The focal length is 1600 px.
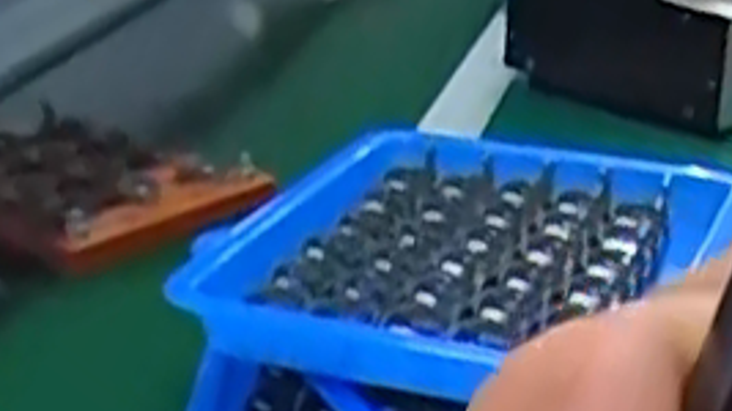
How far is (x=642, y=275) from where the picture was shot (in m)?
0.608

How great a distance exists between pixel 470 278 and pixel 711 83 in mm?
492

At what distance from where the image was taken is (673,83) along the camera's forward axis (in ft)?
3.397

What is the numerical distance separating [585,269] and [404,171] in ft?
0.361

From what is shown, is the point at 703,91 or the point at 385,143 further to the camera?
the point at 703,91

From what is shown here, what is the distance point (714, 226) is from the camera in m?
0.658

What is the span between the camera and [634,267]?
60.6 centimetres

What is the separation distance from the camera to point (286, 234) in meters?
0.610

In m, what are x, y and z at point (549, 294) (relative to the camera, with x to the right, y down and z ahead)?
(0.066, 0.032, 0.570)

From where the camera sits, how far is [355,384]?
0.538 meters

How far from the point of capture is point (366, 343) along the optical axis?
52.4 centimetres

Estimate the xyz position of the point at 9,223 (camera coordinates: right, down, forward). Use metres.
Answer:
(-0.201, 0.010, 0.920)

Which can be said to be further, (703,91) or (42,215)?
(703,91)

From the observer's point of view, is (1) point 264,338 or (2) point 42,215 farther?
(2) point 42,215

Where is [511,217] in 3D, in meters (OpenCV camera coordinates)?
(0.059, 0.005, 0.646)

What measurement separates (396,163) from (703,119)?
1.294 feet

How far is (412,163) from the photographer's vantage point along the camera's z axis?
68.6 centimetres

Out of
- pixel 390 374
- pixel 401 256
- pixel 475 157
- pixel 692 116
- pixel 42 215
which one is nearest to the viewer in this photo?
pixel 390 374

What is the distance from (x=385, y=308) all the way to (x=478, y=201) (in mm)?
103

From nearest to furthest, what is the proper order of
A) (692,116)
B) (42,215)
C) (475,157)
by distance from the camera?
(475,157)
(42,215)
(692,116)

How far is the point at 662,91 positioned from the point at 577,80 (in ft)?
0.220

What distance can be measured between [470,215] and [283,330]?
0.136 meters

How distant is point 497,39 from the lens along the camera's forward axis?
1.135m
